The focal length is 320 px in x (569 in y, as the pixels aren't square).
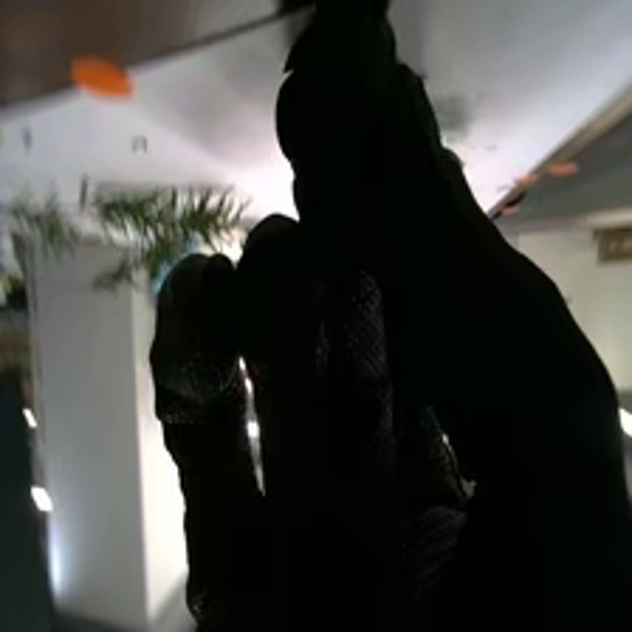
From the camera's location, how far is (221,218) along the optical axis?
0.599ft

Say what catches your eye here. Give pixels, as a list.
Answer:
- green sprig [170, 215]
